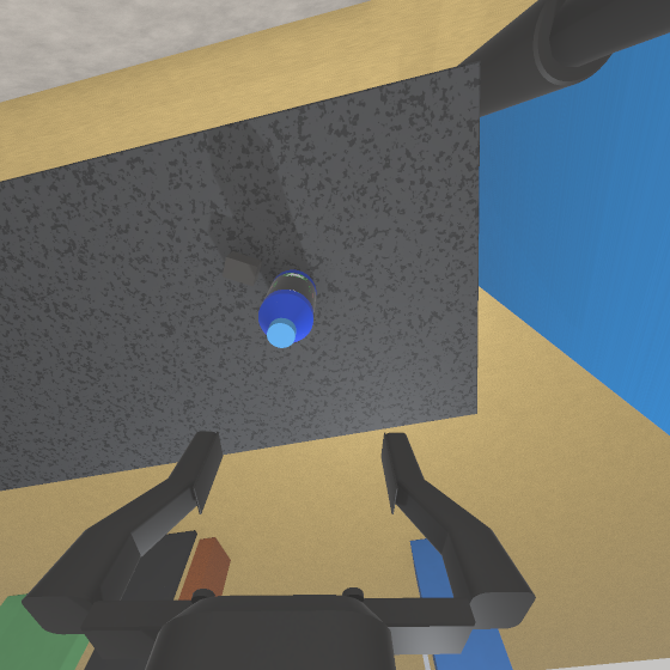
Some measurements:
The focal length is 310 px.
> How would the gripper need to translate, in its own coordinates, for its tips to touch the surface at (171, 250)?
Approximately 7.9 inches left, 0.6 inches up and 13.1 inches forward.
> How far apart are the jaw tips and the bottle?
Around 8.8 inches, I'd say.
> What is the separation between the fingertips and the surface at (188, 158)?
15.2 inches in a straight line.
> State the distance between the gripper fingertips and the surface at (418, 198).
That's about 14.3 inches.
